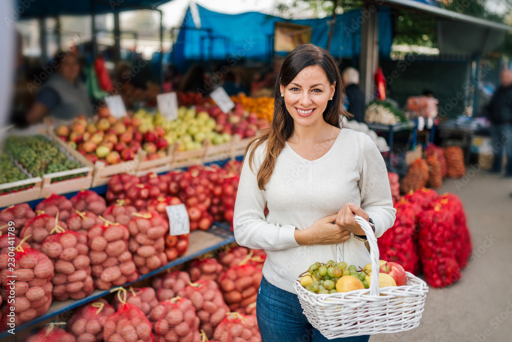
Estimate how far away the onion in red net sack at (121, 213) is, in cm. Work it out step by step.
Endpoints: (124, 199), (108, 220)
Physical span ~ 19.7 cm
Span in the image = sqrt((124 - 108)**2 + (220 - 199)**2) = 26 px
Focal length ~ 390 px
Distance from the camera = focal length * physical span / span in the image = 390 * 19.7 / 26 = 295.5 cm
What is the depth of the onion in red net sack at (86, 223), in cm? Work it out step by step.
Endpoints: (66, 222), (103, 222)
Physical span ~ 25.8 cm
Span in the image = 103 - 66 = 37 px
Distance from the camera = focal length * physical span / span in the image = 390 * 25.8 / 37 = 271.9 cm
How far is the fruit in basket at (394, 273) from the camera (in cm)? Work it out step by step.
Endpoints: (381, 264), (406, 284)
Physical span ~ 12.9 cm
Span in the image = sqrt((406 - 381)**2 + (284 - 264)**2) = 32 px
Distance from the camera = focal length * physical span / span in the image = 390 * 12.9 / 32 = 157.2 cm
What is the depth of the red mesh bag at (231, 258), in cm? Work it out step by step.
Endpoints: (219, 262), (249, 249)
Physical span ~ 29.7 cm
Span in the image = sqrt((249 - 219)**2 + (262 - 249)**2) = 33 px
Distance from the camera = focal length * physical span / span in the image = 390 * 29.7 / 33 = 351.0 cm
